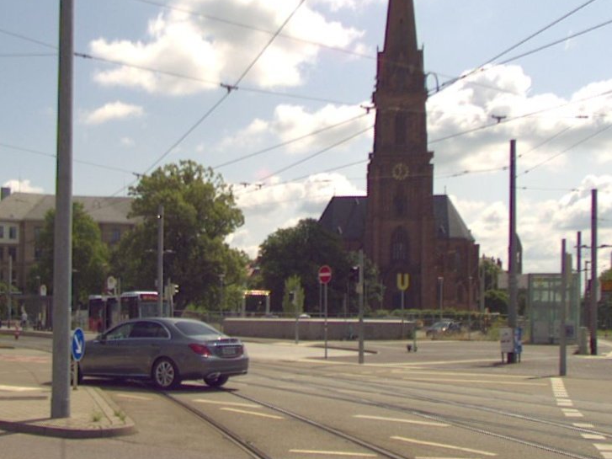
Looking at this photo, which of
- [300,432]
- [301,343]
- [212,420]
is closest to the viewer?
[300,432]

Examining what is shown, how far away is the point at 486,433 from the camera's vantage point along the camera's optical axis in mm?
11153

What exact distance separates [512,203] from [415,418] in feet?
64.6

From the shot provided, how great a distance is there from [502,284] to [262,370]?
17334mm

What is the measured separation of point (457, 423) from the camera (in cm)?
1230

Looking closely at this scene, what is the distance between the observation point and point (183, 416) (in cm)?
1220

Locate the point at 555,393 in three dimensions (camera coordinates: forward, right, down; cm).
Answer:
(1802, 508, 333)

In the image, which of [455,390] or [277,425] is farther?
[455,390]

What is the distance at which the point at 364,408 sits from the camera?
13889 millimetres

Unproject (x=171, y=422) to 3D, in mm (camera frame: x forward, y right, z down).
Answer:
(11423, -1874, 2607)

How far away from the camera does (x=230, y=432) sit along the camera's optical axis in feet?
34.3

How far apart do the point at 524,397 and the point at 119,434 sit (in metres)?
9.81

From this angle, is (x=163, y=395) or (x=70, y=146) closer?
(x=70, y=146)

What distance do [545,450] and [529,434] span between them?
159 cm

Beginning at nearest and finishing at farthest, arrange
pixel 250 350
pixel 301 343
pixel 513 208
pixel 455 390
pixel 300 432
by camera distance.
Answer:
pixel 300 432, pixel 250 350, pixel 455 390, pixel 513 208, pixel 301 343

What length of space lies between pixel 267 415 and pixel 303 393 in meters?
4.55

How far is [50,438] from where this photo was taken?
9557 millimetres

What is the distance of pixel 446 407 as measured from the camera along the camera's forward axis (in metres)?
14.4

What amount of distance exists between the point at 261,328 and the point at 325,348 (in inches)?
410

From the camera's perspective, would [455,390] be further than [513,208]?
No

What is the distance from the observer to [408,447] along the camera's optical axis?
9.52 m

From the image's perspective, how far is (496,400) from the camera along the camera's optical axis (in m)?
15.9

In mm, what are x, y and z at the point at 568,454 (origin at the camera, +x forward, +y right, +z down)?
(9381, 2799, 2375)
